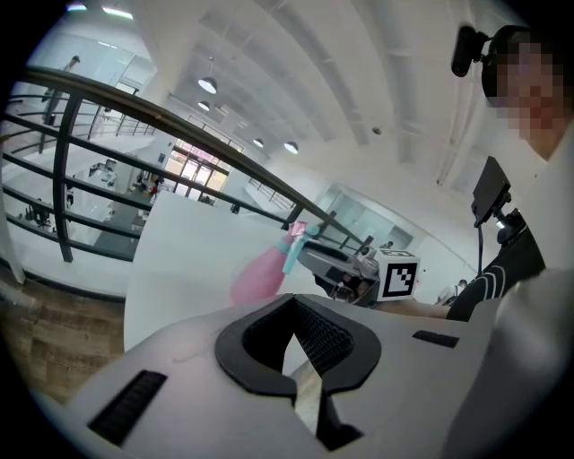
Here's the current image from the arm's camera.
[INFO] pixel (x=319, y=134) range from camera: 16.2 ft.
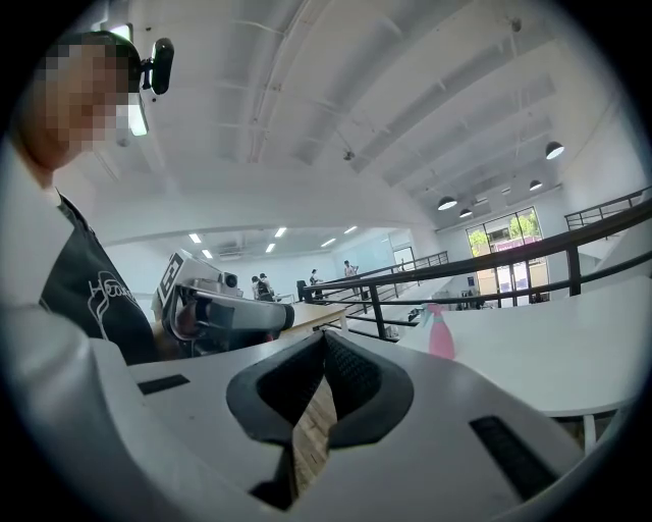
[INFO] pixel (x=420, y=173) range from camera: 14.6 ft.
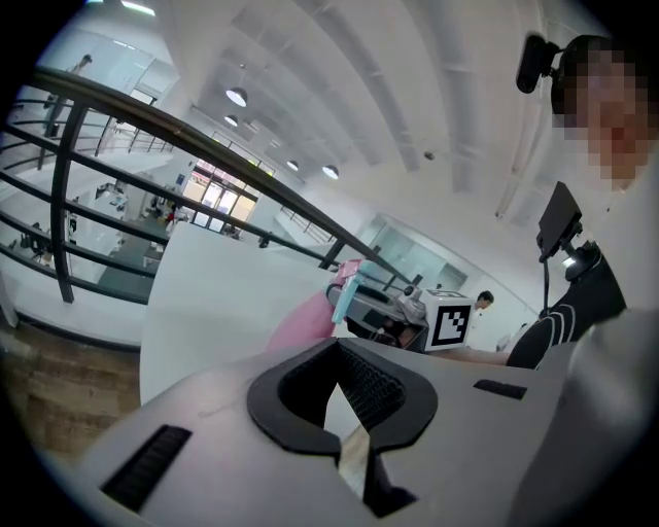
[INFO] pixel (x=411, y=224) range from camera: 13.5 ft.
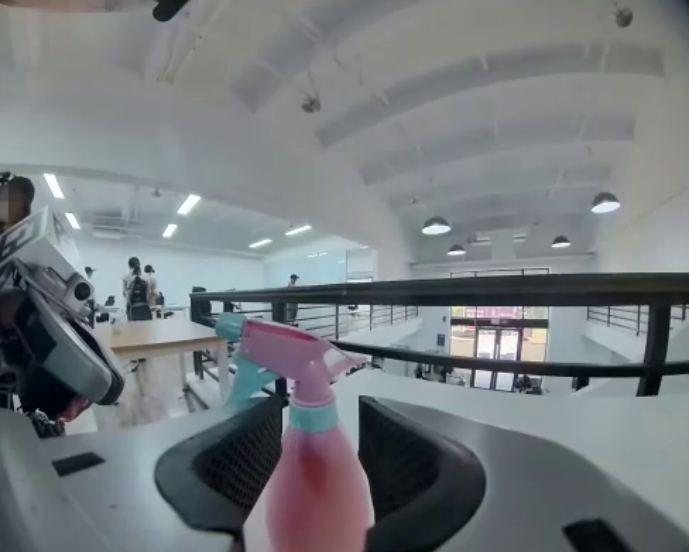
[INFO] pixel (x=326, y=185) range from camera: 13.1 ft.
